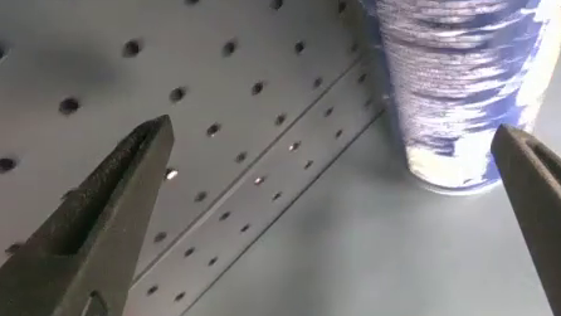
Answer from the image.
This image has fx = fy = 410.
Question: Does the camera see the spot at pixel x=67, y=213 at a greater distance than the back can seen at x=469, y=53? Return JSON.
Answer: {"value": false}

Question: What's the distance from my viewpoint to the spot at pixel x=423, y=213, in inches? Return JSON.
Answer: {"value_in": 8}

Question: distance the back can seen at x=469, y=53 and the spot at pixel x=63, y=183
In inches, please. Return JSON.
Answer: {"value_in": 5}

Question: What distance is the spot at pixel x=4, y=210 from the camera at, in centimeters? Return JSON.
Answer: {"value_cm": 13}

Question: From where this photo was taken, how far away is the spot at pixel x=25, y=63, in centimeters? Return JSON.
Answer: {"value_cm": 11}

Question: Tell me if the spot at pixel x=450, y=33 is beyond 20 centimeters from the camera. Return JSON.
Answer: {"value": false}

